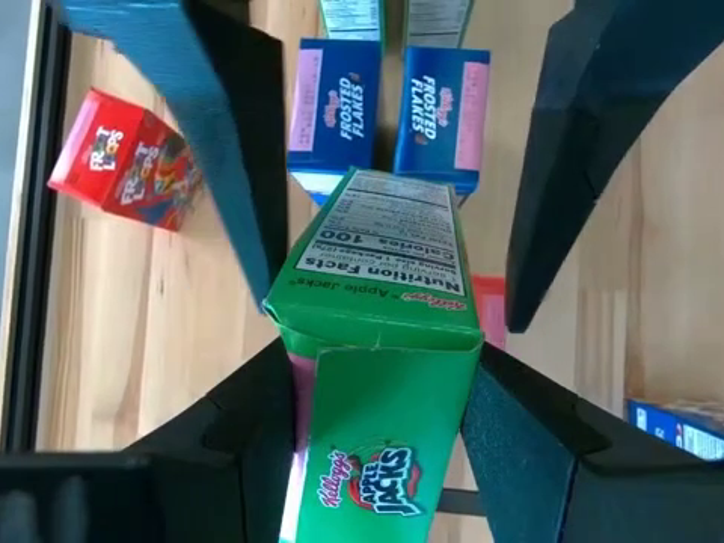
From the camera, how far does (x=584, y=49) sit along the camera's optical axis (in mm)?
90

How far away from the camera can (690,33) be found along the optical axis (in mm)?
80

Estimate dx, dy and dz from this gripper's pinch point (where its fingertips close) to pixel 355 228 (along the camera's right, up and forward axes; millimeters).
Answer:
(-7, 31, 18)

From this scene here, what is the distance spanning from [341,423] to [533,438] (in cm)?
3.7

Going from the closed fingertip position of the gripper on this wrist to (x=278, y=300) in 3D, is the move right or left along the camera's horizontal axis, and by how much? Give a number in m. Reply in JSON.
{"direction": "left", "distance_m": 0.020}

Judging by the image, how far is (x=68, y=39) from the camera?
0.438 metres

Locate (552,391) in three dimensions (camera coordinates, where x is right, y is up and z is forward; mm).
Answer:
(30, -19, 79)

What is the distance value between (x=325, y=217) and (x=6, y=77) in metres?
1.690

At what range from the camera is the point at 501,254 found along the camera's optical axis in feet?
1.189

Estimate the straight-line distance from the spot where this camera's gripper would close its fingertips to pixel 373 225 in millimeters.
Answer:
39

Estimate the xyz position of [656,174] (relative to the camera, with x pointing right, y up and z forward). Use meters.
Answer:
(0.236, 0.078, 0.402)

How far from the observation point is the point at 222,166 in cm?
10.5

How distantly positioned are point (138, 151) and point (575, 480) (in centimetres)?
32.6

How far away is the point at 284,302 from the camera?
0.091 metres

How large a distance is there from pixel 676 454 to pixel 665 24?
0.065 metres

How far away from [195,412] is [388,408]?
4.0cm

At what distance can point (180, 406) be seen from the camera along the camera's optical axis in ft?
1.361

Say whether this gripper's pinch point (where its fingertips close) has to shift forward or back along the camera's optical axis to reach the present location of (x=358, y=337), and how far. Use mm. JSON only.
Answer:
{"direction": "back", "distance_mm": 19}

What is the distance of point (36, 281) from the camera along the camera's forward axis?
417 millimetres

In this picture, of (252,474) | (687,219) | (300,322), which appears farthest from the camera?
(687,219)

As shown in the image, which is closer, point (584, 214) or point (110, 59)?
point (584, 214)

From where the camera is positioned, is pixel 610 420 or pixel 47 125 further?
pixel 47 125

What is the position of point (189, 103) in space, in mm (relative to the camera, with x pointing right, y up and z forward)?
(-36, 35, 100)

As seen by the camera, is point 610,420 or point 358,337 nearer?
point 610,420

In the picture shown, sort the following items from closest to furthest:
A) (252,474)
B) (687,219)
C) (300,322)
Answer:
1. (252,474)
2. (300,322)
3. (687,219)

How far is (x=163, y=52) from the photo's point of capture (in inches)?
3.62

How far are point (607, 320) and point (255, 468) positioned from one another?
1.289 ft
